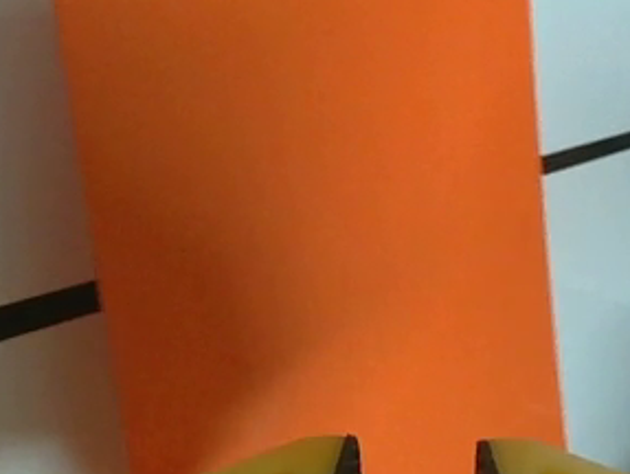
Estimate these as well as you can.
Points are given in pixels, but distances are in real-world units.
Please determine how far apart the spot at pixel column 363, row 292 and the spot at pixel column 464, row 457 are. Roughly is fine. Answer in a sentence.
The segment joining the spot at pixel column 363, row 292 and the spot at pixel column 464, row 457 has a length of 3 cm.

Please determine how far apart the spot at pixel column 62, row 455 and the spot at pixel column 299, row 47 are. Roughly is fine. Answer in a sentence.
The segment joining the spot at pixel column 62, row 455 and the spot at pixel column 299, row 47 has a length of 6 cm.

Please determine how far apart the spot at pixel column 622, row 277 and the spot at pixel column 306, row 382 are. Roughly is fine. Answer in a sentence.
The segment joining the spot at pixel column 622, row 277 and the spot at pixel column 306, row 382 has a length of 10 cm.

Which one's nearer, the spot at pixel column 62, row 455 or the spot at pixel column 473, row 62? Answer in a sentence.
Between the spot at pixel column 62, row 455 and the spot at pixel column 473, row 62, the lens is nearest to the spot at pixel column 62, row 455.

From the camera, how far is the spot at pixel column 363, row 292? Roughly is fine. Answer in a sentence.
The depth of the spot at pixel column 363, row 292 is 12 cm.

